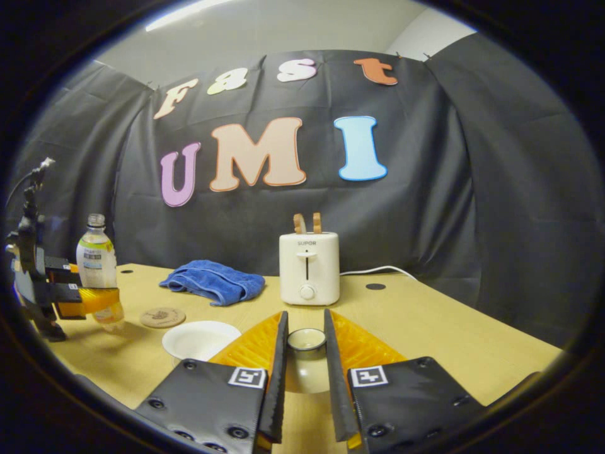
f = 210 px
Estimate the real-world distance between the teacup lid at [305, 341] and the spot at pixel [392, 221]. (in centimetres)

65.7 cm.

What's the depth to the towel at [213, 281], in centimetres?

47.4 cm.

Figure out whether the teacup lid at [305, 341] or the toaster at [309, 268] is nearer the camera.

The teacup lid.

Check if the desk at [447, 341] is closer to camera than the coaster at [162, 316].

Yes.

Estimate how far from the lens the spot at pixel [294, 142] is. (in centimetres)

74.2 cm.

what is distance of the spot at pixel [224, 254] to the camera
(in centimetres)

80.5 cm.

